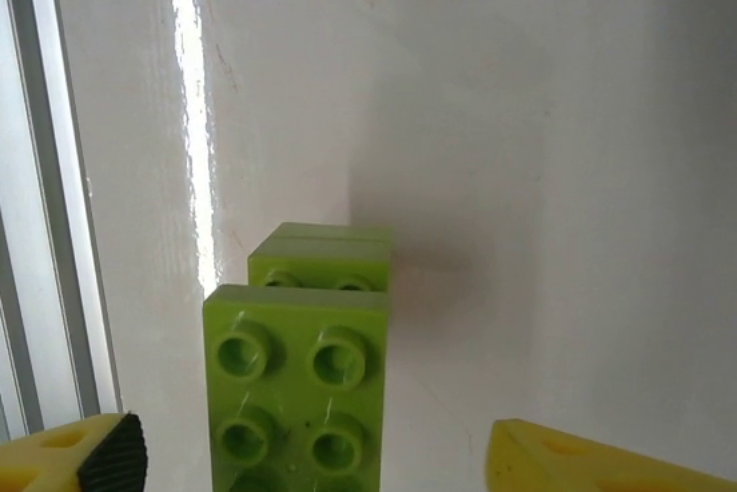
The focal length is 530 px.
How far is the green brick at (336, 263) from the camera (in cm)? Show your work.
Real size ≈ 3.2 cm
Edge pixels: (248, 260), (388, 266)
Size in pixels = √((388 − 248)² + (266 − 260)²) = 140 px
Depth = focal length × real size ÷ size in pixels = 530 × 3.2 ÷ 140 = 12.1 cm
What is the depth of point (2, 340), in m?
0.229
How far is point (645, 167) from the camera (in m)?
0.169
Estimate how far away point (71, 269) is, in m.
0.215
